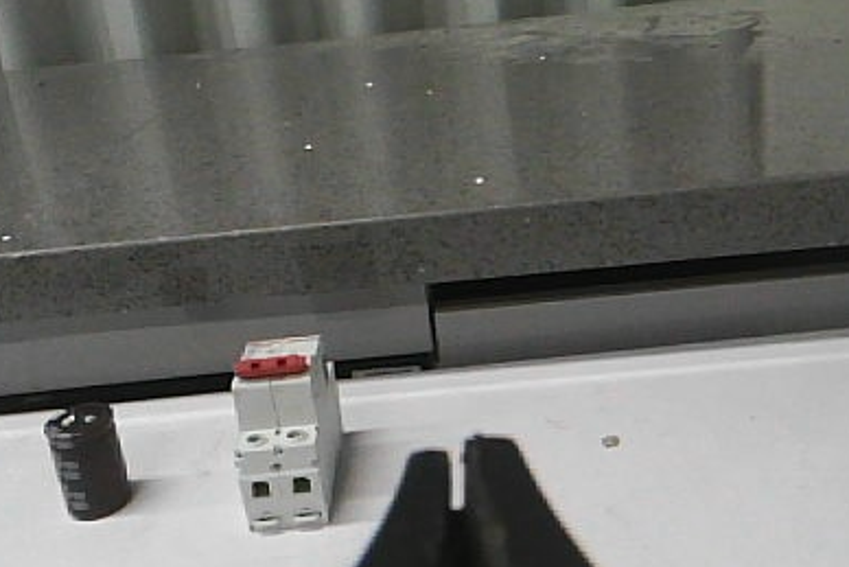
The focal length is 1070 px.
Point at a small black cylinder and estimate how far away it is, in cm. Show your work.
Location: (82, 434)
Edges: (74, 409), (106, 516)
Apparent size = sqrt((106 - 74)^2 + (516 - 409)^2) = 112 px
Actual size: about 5.1 cm
Depth = focal length * actual size / apparent size = 1070 * 5.1 / 112 = 48.7 cm
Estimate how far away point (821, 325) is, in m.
0.592
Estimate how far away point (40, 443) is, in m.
0.569
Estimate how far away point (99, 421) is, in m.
0.491
